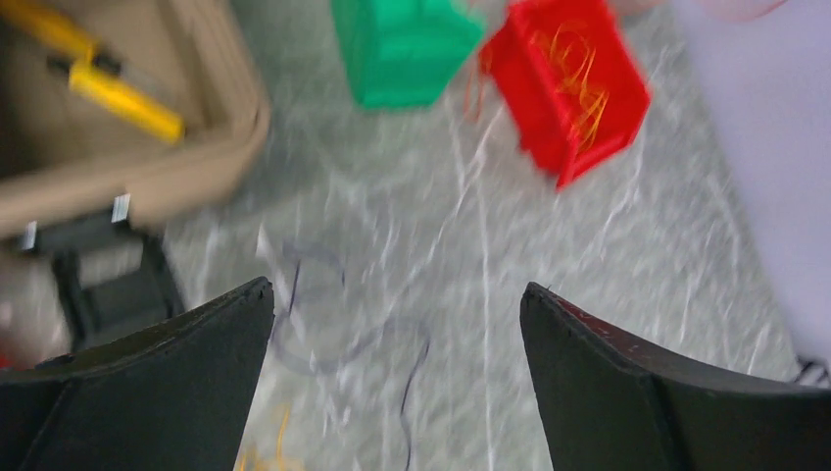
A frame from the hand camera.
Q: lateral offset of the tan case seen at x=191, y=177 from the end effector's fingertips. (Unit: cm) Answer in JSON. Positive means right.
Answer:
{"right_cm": -9.3}
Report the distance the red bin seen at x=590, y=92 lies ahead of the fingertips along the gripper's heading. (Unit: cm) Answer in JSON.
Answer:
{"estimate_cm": 34.4}
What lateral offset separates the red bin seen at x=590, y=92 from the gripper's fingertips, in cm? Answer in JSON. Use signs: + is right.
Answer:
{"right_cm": 19.9}
